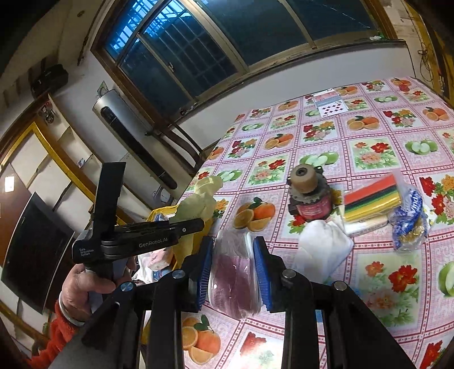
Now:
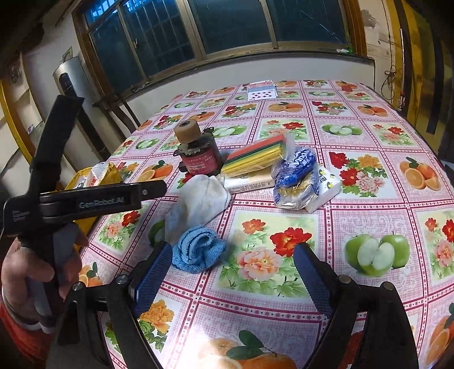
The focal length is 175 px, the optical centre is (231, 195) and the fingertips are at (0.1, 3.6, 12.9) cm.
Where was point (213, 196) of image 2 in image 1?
[339, 245]
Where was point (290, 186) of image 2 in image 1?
[407, 233]
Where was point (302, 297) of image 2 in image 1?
[409, 324]
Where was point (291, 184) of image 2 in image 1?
[408, 231]
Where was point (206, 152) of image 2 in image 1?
[322, 198]
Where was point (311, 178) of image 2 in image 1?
[422, 222]
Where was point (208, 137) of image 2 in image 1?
[321, 180]
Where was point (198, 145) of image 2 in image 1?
[315, 192]
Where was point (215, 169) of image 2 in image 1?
[329, 211]
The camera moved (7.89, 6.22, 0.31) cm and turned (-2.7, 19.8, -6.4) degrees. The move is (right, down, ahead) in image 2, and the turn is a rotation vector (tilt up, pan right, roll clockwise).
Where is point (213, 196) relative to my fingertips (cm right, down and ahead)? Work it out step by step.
Match in image 1: (339, 245)
Lens distortion: too large to triangulate
Depth by eye ≈ 20.8 cm
Right of the camera = (x − centre x) × depth / focal length = (213 − 231) × 20.8 / 175 = -2.1 cm
Down from the camera = (y − centre y) × depth / focal length = (196 − 195) × 20.8 / 175 = 0.1 cm
From the fingertips = (right, down, depth) − fingertips = (-2.1, 0.1, 20.8) − (0.1, 3.6, 12.9) = (-2.2, -3.5, 7.9) cm
If I closed now, would that point be between the fingertips? no
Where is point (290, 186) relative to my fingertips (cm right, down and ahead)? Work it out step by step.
Match in image 1: (407, 233)
Lens distortion: too large to triangulate
Depth by eye ≈ 16.7 cm
Right of the camera ≈ 5.8 cm
Down from the camera ≈ -0.9 cm
From the fingertips = (right, down, depth) − fingertips = (5.8, -0.9, 16.7) − (0.1, 3.6, 12.9) = (5.7, -4.5, 3.8) cm
If I closed now, would that point be between the fingertips? no
